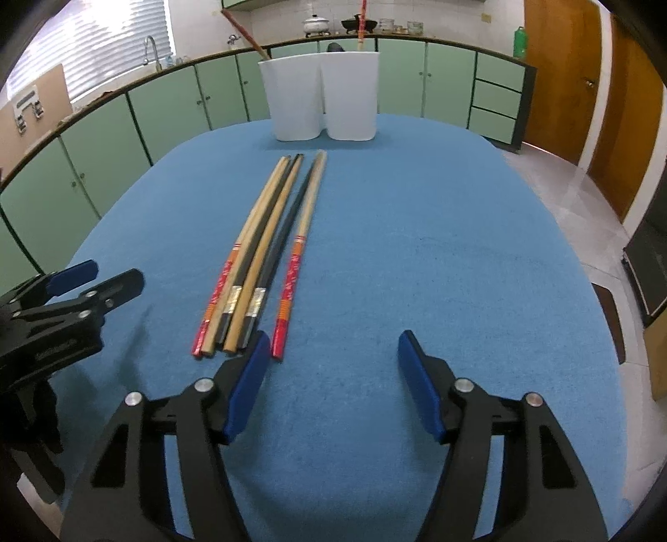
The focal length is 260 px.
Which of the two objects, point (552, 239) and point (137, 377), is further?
point (552, 239)

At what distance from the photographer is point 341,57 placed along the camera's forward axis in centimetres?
20.9

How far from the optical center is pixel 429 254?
0.556 feet

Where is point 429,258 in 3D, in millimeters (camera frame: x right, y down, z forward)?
(65, -10, 167)

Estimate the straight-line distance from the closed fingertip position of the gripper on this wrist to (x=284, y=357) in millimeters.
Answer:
29

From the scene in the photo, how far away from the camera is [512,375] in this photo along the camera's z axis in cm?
10.9

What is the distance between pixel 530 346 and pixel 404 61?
199.0 cm

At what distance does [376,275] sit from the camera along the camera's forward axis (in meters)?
0.160

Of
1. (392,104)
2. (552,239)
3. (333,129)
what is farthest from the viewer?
(392,104)

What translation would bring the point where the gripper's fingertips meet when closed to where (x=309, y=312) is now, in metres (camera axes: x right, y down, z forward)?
(-0.016, -0.014, 0.017)

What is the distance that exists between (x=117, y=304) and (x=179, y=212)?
0.146 metres

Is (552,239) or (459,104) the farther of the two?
(459,104)

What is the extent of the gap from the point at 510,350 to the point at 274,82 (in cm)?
35.5

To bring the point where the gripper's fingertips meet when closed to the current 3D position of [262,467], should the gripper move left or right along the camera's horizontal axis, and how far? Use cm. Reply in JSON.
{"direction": "left", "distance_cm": 3.5}

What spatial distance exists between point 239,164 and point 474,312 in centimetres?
30.1

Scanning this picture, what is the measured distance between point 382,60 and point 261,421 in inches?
81.97

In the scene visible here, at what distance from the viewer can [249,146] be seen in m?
0.325

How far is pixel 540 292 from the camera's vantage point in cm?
14.1

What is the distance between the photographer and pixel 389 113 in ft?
5.531

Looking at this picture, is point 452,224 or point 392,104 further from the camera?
point 392,104

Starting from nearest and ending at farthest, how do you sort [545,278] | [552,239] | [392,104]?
1. [545,278]
2. [552,239]
3. [392,104]

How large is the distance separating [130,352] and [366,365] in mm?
159

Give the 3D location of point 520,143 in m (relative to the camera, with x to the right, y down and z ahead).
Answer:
(1.406, -0.986, 1.372)

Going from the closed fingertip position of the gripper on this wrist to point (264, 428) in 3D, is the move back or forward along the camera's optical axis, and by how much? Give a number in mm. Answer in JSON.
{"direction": "back", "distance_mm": 25}

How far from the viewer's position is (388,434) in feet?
0.329

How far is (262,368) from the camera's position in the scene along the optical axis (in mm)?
101

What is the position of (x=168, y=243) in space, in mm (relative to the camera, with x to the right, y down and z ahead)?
(-153, -28, 199)
